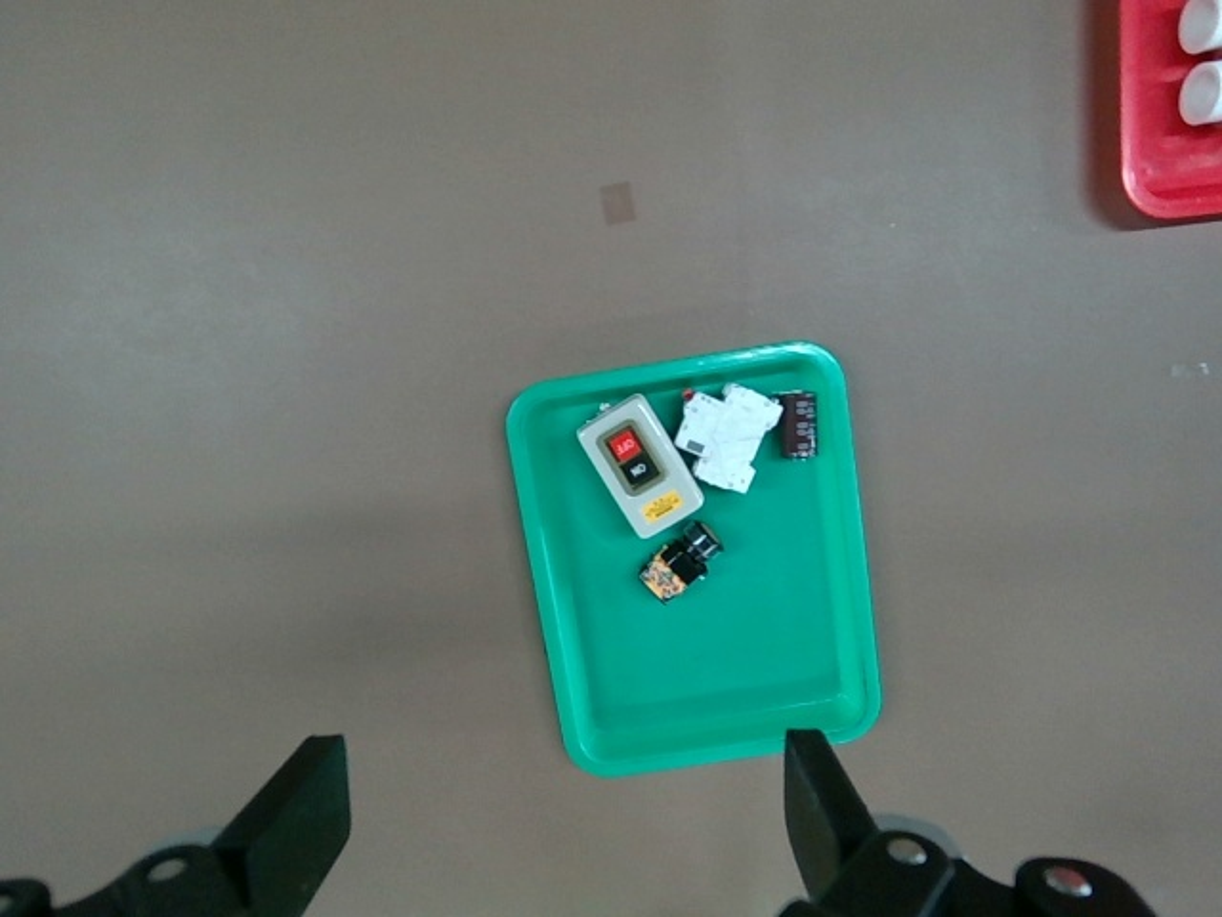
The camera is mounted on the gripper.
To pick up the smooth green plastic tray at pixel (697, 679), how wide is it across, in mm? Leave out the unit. 264
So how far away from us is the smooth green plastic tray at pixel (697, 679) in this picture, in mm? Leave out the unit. 626
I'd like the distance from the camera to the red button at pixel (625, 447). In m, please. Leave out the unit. 0.548
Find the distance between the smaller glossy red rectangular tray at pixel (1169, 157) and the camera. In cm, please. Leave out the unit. 55.8
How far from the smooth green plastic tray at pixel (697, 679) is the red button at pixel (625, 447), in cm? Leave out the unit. 21.8
